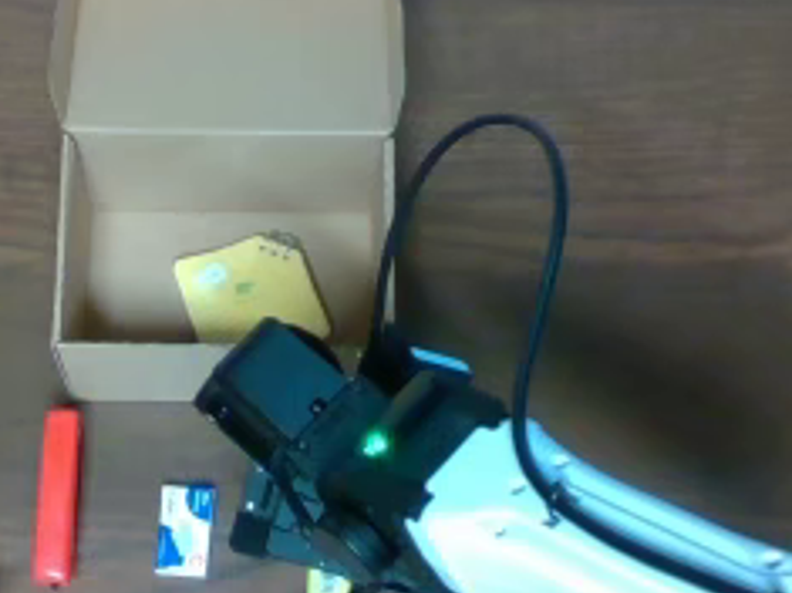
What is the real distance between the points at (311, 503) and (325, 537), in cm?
15.5
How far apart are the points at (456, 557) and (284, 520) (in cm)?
21.7
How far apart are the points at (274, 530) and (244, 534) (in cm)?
3.1
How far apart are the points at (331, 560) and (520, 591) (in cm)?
22.6
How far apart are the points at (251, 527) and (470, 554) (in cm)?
25.6
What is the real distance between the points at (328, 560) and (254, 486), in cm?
5.8
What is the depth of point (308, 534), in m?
0.78
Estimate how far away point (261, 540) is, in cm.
80.7
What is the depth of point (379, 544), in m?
0.61
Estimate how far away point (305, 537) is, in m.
0.78
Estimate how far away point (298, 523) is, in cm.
78.2
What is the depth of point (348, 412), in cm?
66.8
